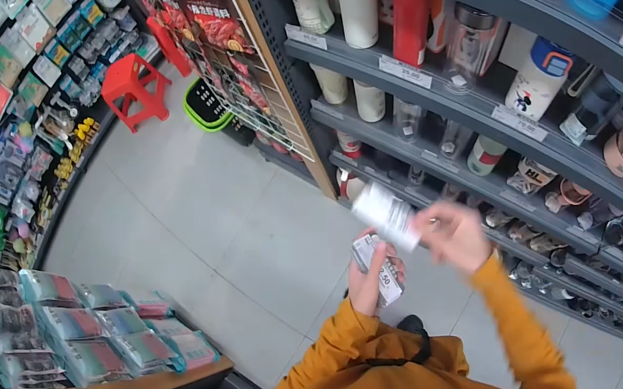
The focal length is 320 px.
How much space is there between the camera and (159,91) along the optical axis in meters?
2.04

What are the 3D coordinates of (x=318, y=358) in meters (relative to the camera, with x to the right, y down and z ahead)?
(0.002, 0.235, 0.412)

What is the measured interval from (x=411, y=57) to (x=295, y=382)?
1.816ft

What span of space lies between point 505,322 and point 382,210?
0.23m

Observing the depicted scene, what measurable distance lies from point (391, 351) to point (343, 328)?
200 mm

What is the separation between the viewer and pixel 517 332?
32.8 cm

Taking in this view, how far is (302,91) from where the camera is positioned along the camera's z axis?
0.81 meters

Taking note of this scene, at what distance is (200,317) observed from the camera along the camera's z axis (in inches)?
66.53

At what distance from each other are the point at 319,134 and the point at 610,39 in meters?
1.00

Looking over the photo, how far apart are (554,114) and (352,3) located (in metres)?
0.41

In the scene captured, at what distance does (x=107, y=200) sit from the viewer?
2053 mm

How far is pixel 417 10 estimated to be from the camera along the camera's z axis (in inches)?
15.37

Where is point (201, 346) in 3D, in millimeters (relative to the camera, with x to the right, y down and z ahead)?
(-536, 710, 1311)

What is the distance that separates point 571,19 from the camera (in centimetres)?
21.4

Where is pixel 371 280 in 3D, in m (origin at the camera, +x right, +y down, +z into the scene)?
(0.078, 0.117, 0.414)

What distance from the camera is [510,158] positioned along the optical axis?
64.7cm

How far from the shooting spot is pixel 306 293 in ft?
5.15
